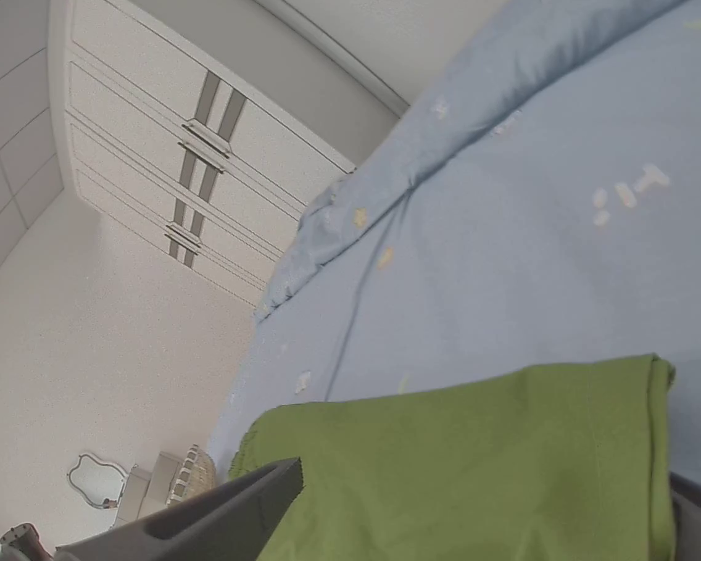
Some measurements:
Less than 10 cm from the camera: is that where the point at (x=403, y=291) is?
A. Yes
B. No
B
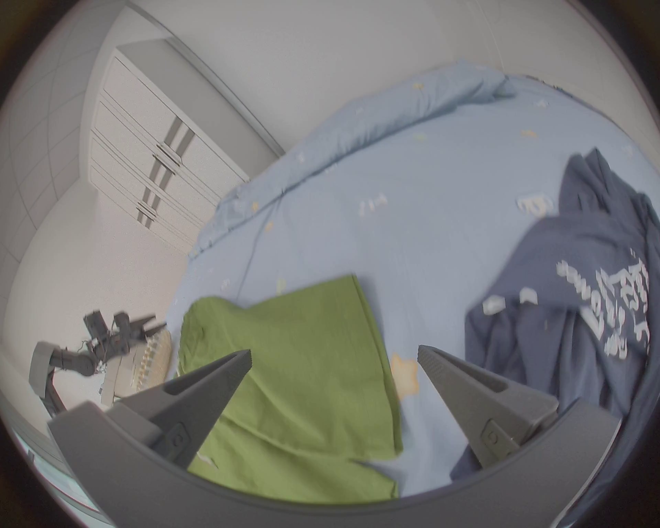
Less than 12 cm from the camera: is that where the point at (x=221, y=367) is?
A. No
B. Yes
B
